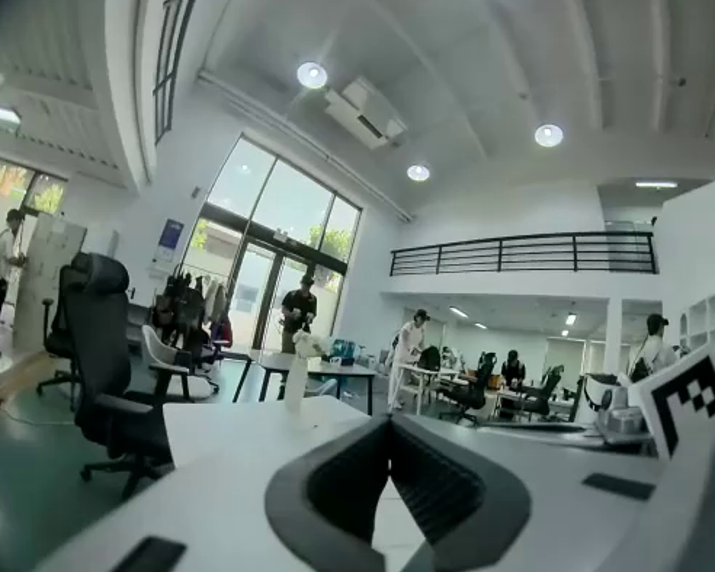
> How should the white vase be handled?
Grip it gently and keep it upright
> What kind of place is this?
A bright, high-ceilinged office or workshop
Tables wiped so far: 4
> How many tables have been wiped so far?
So far, 4 tables have been wiped.
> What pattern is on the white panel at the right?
Black and white squares, like a marker
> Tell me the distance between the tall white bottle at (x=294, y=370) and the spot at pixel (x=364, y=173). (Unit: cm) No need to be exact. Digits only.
545
